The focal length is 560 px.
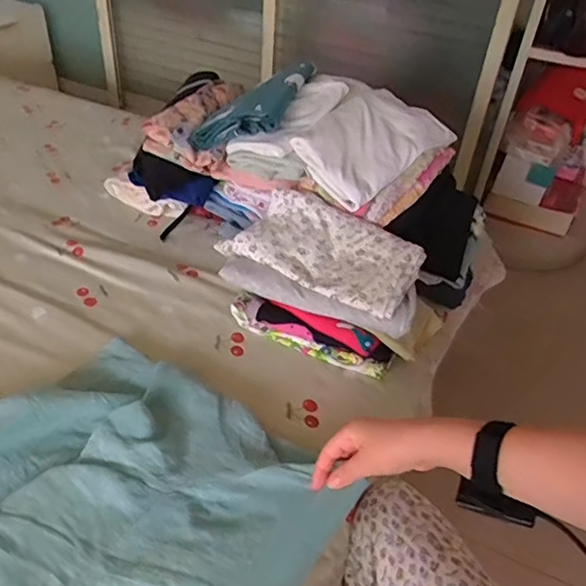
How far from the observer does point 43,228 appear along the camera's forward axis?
97.8cm

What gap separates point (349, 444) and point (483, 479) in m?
0.136

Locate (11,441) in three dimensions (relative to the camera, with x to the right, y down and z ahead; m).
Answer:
(-0.321, 0.169, 0.640)

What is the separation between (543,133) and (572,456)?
5.348 feet

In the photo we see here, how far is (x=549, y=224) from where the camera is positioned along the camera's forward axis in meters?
1.927

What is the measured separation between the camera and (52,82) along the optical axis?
85.90 inches

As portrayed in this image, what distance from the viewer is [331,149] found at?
86.3 cm

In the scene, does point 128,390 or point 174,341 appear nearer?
point 128,390

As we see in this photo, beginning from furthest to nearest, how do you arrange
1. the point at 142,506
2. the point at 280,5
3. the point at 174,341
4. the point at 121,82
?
the point at 121,82, the point at 280,5, the point at 174,341, the point at 142,506

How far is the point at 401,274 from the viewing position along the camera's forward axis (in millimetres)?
777

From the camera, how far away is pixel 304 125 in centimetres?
89.8

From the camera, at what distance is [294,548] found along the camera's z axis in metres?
0.553

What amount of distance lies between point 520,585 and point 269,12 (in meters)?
1.731

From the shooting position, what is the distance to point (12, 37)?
2.009 meters

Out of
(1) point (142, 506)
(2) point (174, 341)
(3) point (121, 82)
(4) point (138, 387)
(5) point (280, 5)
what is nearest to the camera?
(1) point (142, 506)

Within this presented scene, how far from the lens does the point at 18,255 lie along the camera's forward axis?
0.917 m

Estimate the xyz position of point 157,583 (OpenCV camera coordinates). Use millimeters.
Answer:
(-125, 268, 519)

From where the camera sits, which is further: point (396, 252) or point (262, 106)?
point (262, 106)

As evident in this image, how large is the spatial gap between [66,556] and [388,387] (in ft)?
1.474

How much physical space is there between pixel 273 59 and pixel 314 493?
5.360ft

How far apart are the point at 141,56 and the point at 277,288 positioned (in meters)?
1.742

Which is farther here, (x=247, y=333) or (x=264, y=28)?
(x=264, y=28)

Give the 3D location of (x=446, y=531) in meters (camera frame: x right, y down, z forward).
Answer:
(0.166, 0.258, 0.607)
